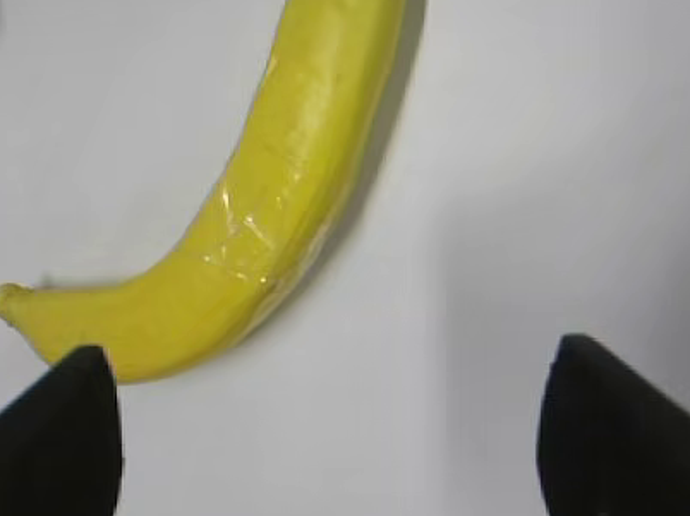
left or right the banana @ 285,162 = left
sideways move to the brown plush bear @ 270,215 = not in this picture
